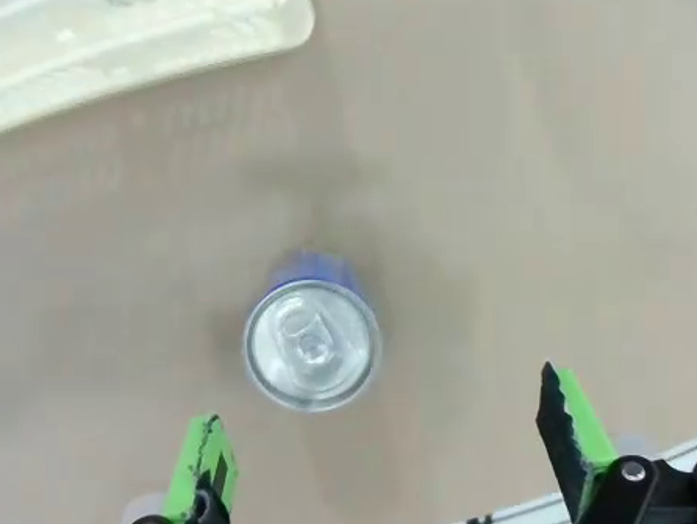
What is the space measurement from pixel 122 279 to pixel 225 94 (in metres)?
0.13

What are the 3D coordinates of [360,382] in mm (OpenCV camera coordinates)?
(5, 47, 218)

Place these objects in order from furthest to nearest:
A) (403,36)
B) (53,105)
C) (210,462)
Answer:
(403,36) → (53,105) → (210,462)

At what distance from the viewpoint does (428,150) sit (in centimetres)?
33.8

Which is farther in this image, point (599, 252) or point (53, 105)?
point (599, 252)

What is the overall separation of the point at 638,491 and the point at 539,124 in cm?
29.4

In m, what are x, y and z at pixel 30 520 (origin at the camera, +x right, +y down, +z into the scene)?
(-0.239, 0.194, 0.349)

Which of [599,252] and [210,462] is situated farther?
[599,252]

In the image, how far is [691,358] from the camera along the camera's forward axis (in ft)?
1.19

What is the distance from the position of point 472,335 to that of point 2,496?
363mm

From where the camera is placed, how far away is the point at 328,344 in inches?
8.43

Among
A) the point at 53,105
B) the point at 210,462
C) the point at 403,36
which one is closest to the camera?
the point at 210,462

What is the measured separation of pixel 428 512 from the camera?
36.2 centimetres

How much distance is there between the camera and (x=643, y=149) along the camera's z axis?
0.35 metres

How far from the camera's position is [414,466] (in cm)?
35.8

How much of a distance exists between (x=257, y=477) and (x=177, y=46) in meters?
0.27

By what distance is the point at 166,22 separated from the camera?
230mm

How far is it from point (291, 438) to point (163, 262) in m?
0.14

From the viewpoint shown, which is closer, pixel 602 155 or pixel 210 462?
pixel 210 462

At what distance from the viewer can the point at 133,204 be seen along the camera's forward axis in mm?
331

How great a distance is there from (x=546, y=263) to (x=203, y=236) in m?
0.21

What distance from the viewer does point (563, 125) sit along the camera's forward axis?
34.1 cm

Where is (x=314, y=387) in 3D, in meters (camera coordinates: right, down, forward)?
(-0.013, 0.048, 0.216)
